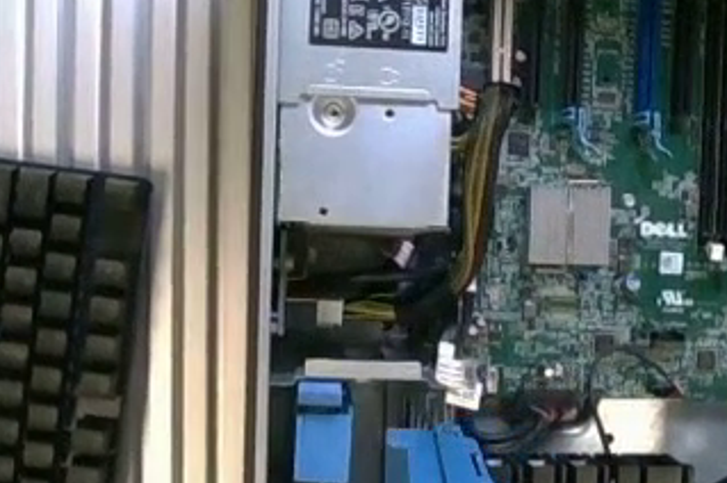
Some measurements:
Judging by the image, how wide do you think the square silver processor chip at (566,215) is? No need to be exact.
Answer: 43mm.
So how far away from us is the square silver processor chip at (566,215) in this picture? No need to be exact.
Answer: 478mm.
